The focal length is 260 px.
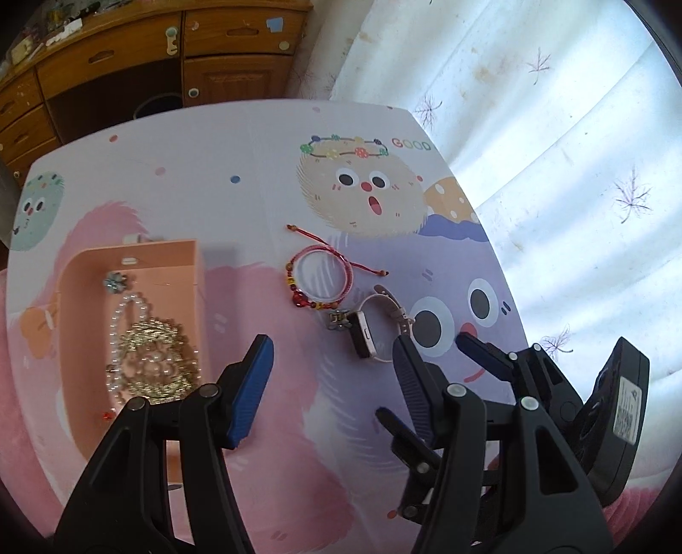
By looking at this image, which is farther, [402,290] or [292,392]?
[402,290]

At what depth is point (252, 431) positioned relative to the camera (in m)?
0.179

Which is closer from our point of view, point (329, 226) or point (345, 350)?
point (345, 350)

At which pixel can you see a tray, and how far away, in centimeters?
[187, 255], 18.7 centimeters

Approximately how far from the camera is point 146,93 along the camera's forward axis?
1.660 ft

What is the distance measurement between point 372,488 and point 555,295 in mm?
337

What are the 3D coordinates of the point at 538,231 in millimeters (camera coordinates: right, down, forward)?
(278, -49, 277)

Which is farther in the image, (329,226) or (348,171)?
(348,171)

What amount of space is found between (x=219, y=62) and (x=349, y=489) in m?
0.940

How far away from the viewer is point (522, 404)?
0.200 feet

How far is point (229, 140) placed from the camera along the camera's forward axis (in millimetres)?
271

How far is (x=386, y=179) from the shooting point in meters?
0.327

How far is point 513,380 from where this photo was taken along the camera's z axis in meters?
0.144

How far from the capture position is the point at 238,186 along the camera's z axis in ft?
0.833

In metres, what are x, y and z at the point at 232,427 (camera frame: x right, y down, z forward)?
(-0.031, 0.048, 0.064)

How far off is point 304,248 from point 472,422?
0.709ft

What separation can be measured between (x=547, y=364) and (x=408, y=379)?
0.147m

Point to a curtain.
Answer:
(554, 127)

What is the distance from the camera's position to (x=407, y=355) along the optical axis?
0.321 feet
